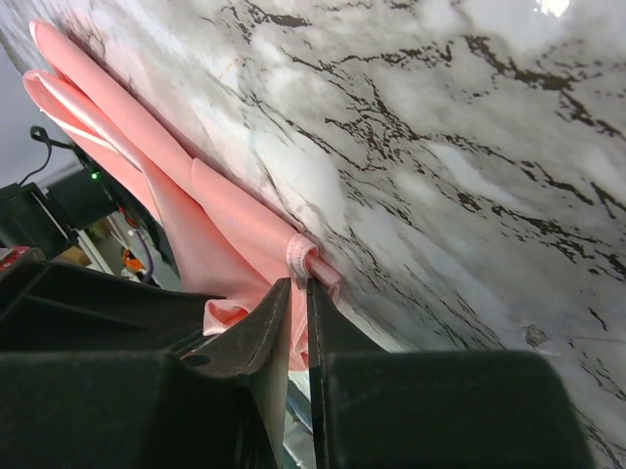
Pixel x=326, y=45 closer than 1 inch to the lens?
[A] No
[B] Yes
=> A
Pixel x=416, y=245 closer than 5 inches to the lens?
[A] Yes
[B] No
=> A
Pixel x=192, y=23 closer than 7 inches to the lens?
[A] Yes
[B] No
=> A
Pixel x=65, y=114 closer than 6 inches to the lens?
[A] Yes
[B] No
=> B
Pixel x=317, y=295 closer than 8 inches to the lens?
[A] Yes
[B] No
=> A
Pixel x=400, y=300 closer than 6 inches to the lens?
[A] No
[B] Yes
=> B
